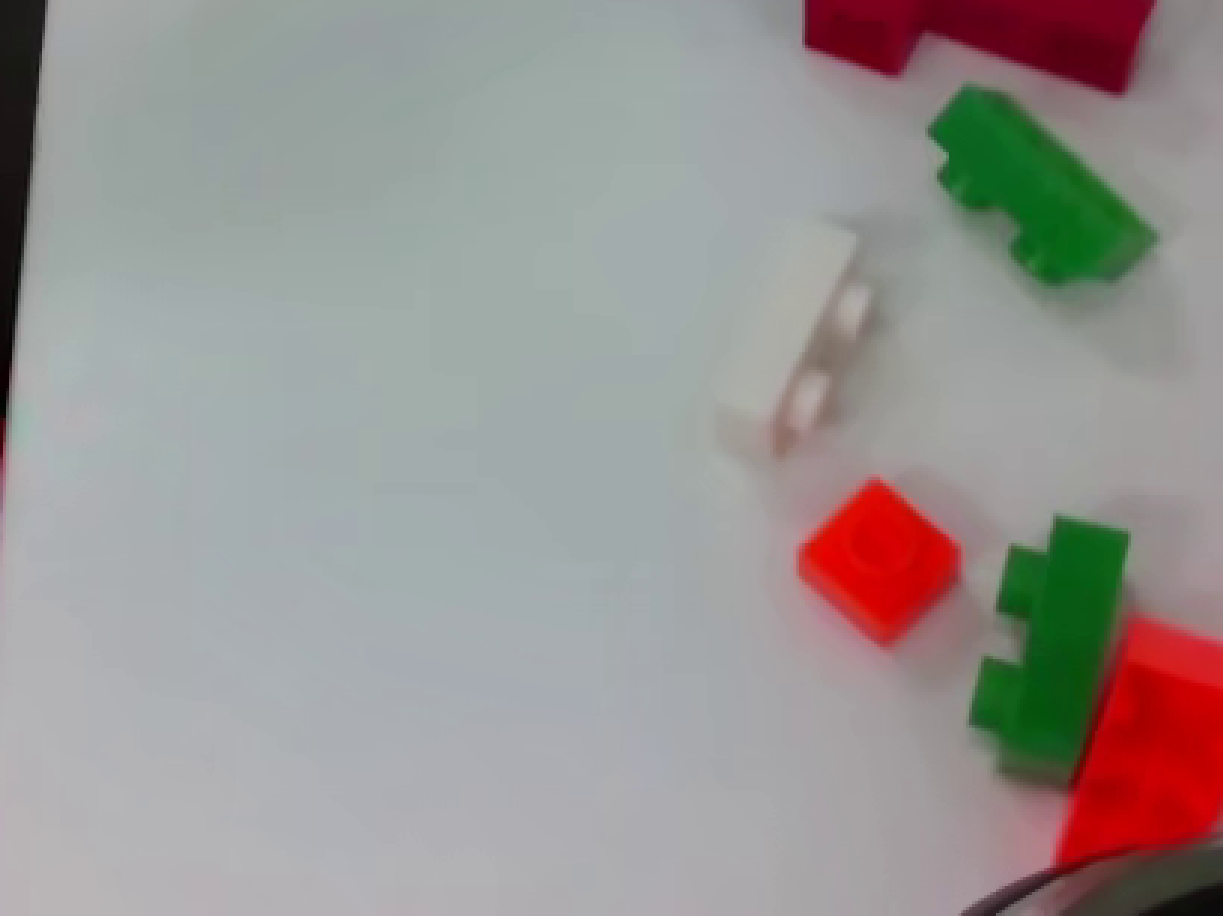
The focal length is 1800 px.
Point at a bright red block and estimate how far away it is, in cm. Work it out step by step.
Location: (875, 556)
Opposite edges: (835, 516), (925, 606)
Apparent span = √((925 − 835)² + (606 − 516)²) = 127 px
True span ≈ 1.7 cm
Distance from the camera = focal length × true span / apparent span = 1800 × 1.7 / 127 = 24.1 cm
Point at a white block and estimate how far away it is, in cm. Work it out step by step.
Location: (803, 326)
Opposite edges: (744, 451), (846, 232)
Apparent span = √((846 − 744)² + (451 − 232)²) = 242 px
True span ≈ 3.5 cm
Distance from the camera = focal length × true span / apparent span = 1800 × 3.5 / 242 = 26.0 cm
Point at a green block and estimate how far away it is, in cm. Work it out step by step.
Location: (1009, 162)
Opposite edges: (946, 111), (1118, 276)
Apparent span = √((1118 − 946)² + (276 − 111)²) = 238 px
True span ≈ 3.3 cm
Distance from the camera = focal length × true span / apparent span = 1800 × 3.3 / 238 = 25.0 cm
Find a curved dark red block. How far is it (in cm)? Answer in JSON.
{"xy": [1027, 10], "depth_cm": 27.1}
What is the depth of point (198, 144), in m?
0.31
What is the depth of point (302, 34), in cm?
31.5
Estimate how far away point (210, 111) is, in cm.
31.2
